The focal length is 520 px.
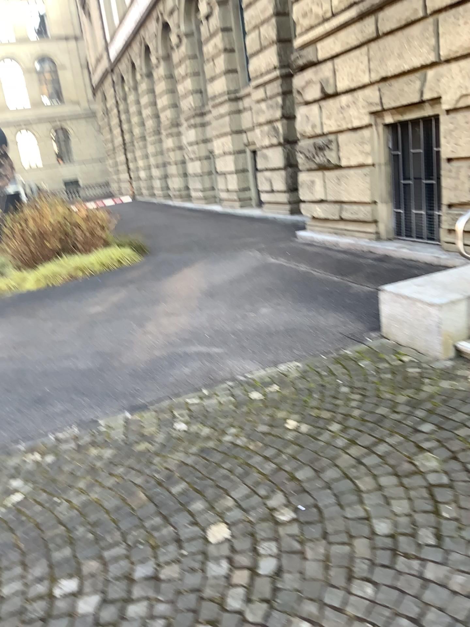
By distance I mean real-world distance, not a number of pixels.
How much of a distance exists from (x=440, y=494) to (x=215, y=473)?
1.10 metres

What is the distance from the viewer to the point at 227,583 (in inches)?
78.3

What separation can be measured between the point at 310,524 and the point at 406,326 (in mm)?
2046

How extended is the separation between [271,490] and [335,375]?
4.32ft

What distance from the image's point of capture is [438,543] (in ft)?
6.72

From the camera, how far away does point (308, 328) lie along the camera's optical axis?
450cm

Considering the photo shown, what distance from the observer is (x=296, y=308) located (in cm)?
495

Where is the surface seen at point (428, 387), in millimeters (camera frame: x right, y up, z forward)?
(1227, -507, 3285)

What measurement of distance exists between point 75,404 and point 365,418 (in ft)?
6.75

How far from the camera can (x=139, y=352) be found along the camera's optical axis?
443cm

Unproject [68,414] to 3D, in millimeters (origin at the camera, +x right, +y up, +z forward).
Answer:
(-1166, -756, 3672)

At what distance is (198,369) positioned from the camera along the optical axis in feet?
13.2

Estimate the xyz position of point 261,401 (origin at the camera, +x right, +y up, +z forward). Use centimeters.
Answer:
(18, -62, 341)

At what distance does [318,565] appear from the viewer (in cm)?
202

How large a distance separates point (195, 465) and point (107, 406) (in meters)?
1.11

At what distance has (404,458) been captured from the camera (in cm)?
260

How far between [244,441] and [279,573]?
1.01 m

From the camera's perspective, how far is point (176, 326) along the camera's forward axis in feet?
15.9
